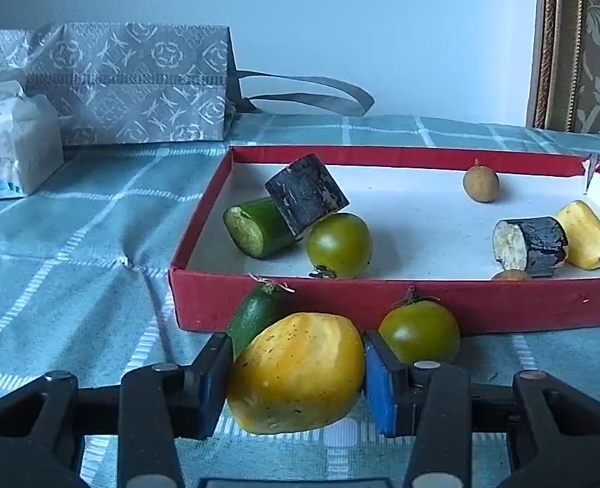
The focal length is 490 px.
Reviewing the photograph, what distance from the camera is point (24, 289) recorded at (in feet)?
0.830

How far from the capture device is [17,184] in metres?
0.362

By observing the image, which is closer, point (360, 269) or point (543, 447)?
point (543, 447)

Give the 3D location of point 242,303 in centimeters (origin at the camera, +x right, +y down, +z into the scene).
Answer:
(-2.3, 2.4, 19.6)

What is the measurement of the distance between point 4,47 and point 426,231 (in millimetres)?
468

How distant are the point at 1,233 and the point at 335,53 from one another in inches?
22.51

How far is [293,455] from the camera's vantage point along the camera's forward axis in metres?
0.169

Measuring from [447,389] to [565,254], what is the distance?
0.681ft

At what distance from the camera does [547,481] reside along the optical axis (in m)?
0.058

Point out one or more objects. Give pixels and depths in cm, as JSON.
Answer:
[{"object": "yellow fruit", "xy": [297, 373], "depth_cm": 12.8}, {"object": "checked tablecloth", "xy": [40, 261], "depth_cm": 27.8}, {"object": "yellow wedge", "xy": [585, 235], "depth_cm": 27.5}, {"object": "green tomato", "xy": [420, 333], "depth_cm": 18.9}, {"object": "cut cucumber", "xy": [259, 227], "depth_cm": 27.5}, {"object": "dark block", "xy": [306, 193], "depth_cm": 25.4}]

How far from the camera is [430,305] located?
197 millimetres

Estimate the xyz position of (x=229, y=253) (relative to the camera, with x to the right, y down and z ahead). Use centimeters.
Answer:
(-4.2, 0.6, 29.1)

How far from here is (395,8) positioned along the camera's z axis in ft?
2.226

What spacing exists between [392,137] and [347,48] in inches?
10.51

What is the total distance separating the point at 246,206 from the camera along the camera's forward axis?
281mm

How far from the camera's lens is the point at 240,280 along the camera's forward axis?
0.689ft

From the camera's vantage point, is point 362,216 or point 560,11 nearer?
point 362,216

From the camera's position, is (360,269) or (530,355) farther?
(360,269)
